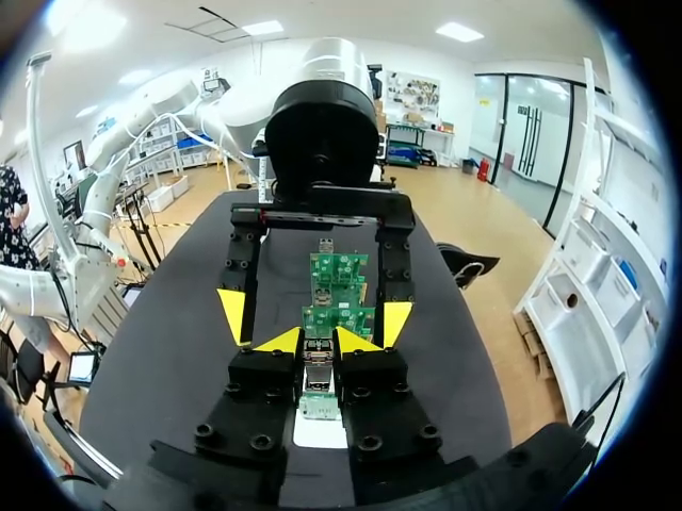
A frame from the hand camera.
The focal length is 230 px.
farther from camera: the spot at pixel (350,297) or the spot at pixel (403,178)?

the spot at pixel (403,178)

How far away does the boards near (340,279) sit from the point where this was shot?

approx. 26.3 cm

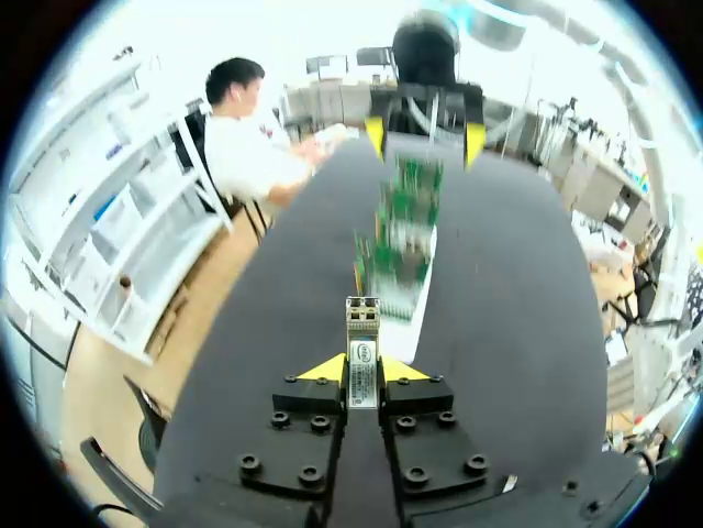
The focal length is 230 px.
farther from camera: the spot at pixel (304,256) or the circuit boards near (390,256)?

the spot at pixel (304,256)

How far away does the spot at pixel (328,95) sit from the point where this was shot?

approx. 235.3 cm

